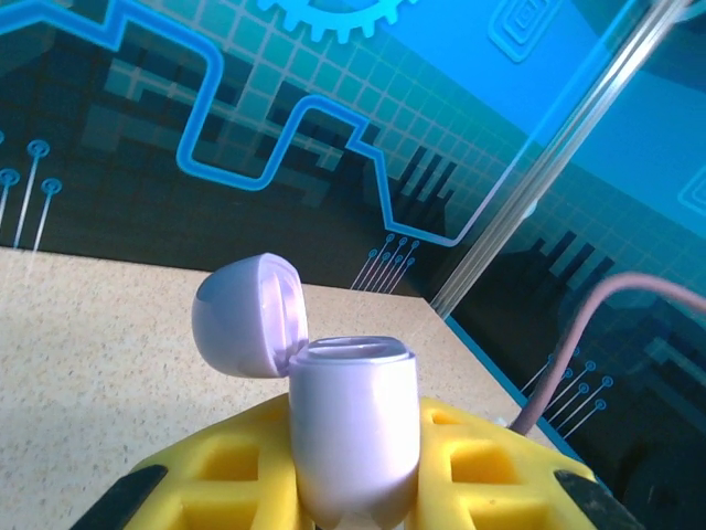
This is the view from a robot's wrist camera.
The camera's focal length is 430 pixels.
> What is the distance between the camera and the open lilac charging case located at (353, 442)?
0.060 m
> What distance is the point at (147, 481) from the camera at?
0.061 m
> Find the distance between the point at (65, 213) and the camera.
0.485 m
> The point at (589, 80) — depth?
0.799 m
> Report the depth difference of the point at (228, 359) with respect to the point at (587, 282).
-0.718 m
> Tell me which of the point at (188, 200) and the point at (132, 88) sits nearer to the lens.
the point at (132, 88)
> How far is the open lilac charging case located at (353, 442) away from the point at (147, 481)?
0.030 m
